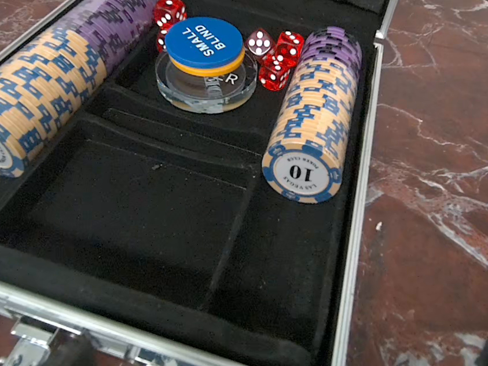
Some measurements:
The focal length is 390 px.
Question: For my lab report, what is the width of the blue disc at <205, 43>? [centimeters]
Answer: Approximately 4.8 cm.

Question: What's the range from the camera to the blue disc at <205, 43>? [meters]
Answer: Approximately 0.246 m.

